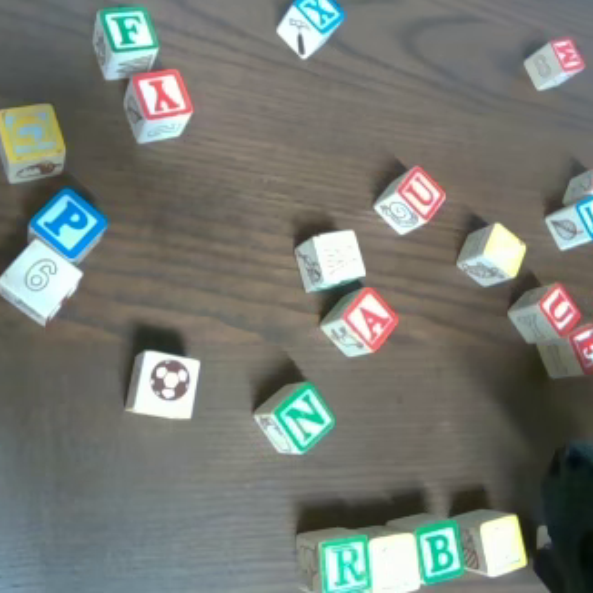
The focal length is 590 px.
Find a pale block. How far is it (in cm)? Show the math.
Pixel: (166, 373)
Endpoints: (132, 379), (194, 392)
Size in pixels = √((194 - 132)² + (392 - 379)²) = 63 px
Real size ≈ 3.3 cm
Depth = focal length × real size / size in pixels = 590 × 3.3 / 63 = 30.9 cm
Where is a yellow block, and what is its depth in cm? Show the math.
Pixel: (28, 131)
Endpoints: (0, 139), (59, 130)
Size in pixels = √((59 - 0)² + (139 - 130)²) = 60 px
Real size ≈ 3.0 cm
Depth = focal length × real size / size in pixels = 590 × 3.0 / 60 = 29.5 cm
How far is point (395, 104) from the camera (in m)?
0.452
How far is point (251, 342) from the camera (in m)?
0.359
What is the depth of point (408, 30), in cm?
47.8
